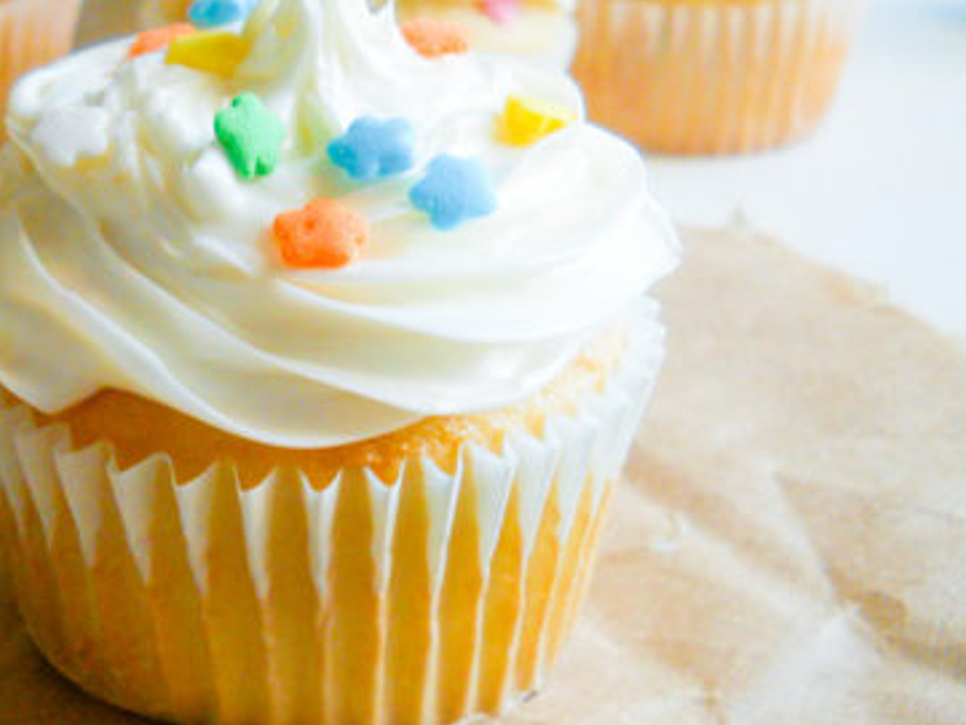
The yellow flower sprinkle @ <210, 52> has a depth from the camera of 10 inches.
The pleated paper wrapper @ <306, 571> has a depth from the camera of 10 inches.
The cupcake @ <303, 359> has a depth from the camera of 9 inches.
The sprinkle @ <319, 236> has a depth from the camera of 9 inches.
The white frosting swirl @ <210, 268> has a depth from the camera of 9 inches.
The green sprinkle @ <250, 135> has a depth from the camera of 9 inches.
